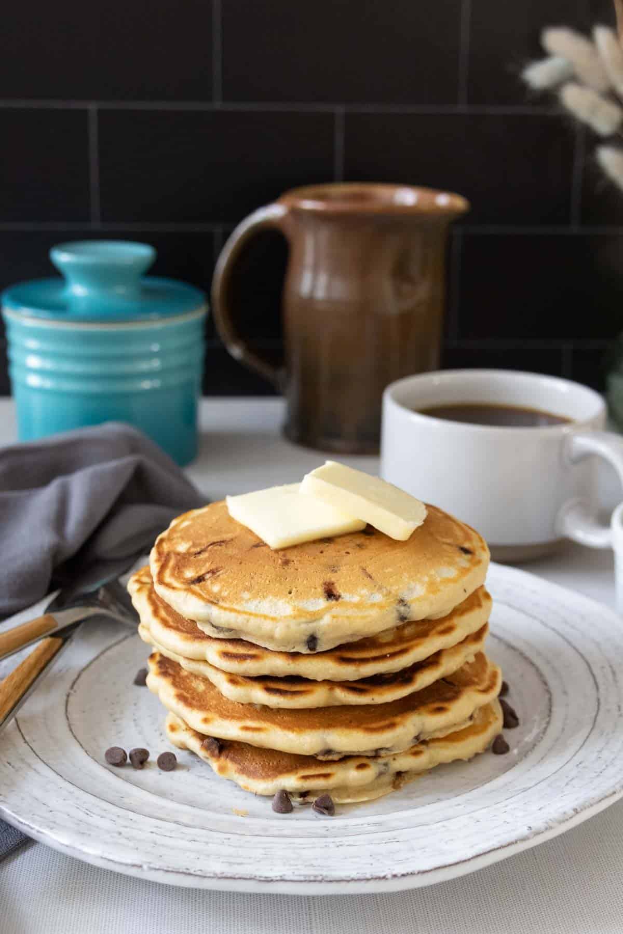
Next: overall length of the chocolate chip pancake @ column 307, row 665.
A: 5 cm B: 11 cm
B

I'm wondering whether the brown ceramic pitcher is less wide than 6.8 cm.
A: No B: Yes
A

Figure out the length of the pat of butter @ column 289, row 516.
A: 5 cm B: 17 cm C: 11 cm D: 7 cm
A

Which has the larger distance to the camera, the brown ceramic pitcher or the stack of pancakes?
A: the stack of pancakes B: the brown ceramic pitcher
B

